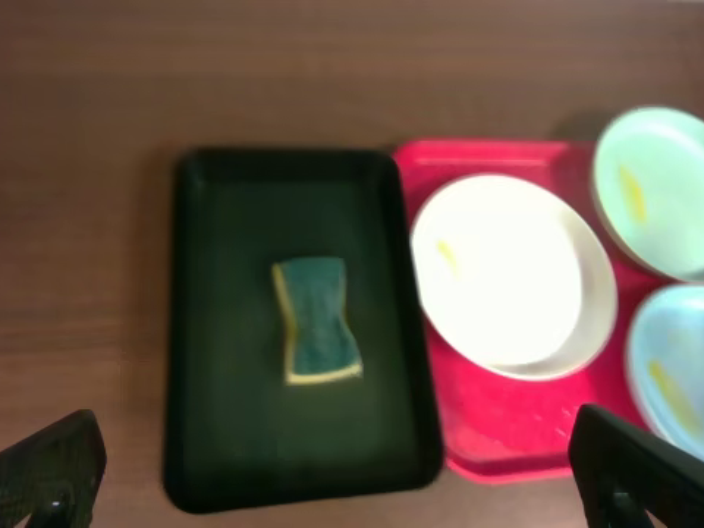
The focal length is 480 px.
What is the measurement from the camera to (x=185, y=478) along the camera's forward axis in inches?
12.66

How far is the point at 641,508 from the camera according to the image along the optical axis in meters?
0.077

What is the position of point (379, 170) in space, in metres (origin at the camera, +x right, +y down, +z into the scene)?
(0.024, -0.083, 0.427)

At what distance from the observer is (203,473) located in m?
0.326

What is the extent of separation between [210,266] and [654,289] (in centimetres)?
41.2

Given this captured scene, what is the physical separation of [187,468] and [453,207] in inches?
12.08

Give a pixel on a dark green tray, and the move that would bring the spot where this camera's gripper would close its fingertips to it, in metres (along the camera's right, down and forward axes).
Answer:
[214,220], offset (-0.113, -0.071, 0.306)

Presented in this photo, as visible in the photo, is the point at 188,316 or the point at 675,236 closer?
the point at 188,316

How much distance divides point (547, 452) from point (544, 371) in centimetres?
6.3

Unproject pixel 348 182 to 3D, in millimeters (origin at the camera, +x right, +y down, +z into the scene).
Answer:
(-4, -75, 439)

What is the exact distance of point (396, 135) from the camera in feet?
1.570

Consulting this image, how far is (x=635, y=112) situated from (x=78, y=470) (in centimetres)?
57.4

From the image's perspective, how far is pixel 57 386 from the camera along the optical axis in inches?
13.09

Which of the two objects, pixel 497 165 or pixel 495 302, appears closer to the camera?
pixel 495 302

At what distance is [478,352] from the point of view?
15.73 inches

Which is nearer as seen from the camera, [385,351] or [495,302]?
[385,351]

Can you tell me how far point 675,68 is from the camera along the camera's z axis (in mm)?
600

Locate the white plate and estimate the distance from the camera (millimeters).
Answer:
(515,279), 433 millimeters

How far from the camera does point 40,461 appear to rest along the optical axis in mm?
75
